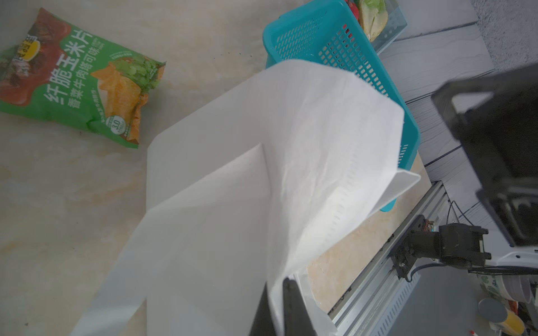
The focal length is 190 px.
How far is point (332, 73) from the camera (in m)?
0.073
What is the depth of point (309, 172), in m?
0.067
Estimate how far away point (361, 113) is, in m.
0.074
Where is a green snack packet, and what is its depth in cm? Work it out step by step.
Location: (78, 78)
Edges: (61, 123), (91, 33)
Span in pixels = √((91 - 61)² + (123 - 33)²) = 95 px
Actual span ≈ 10.6 cm
Depth = focal length · actual span / span in pixels = 190 · 10.6 / 95 = 21.2 cm
